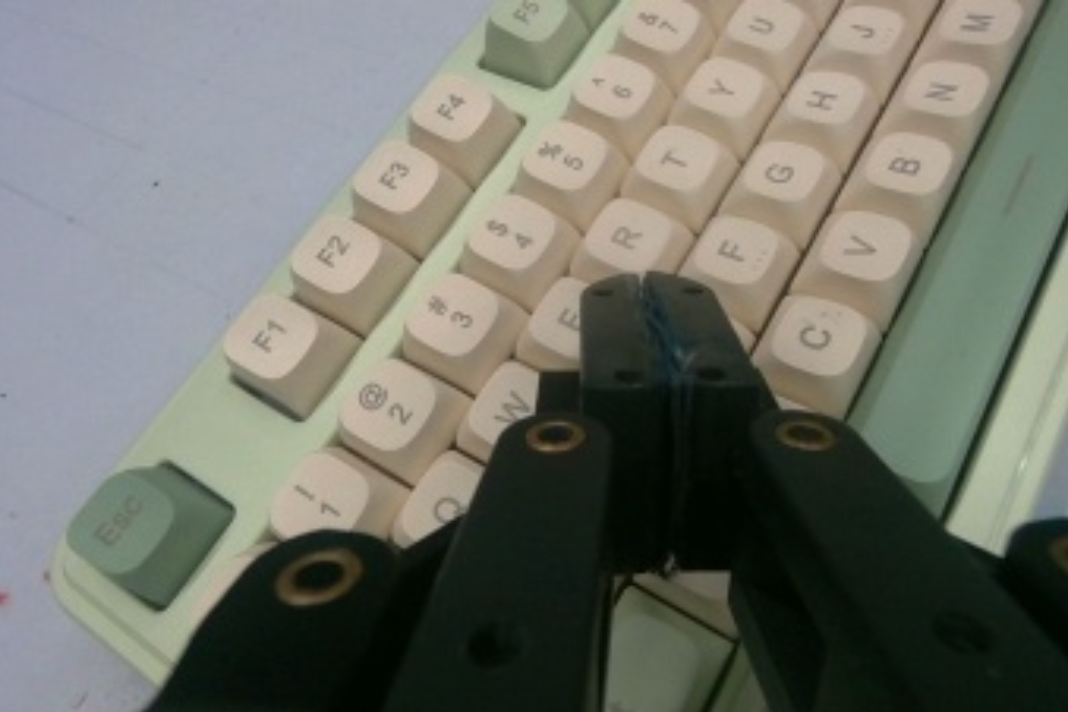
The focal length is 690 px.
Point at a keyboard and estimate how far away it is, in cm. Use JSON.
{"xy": [877, 162], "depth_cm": 12.1}
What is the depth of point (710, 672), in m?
0.094
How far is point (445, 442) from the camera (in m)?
0.115
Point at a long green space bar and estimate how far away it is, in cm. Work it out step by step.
Position in the image: (918, 414)
Edges: (946, 216), (1050, 260)
Apparent size = √((1050 − 946)² + (260 − 216)²) = 113 px
Actual size ≈ 1.8 cm
Distance = focal length × actual size ÷ apparent size = 690 × 1.8 ÷ 113 = 11.0 cm
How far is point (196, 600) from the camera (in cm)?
10.9
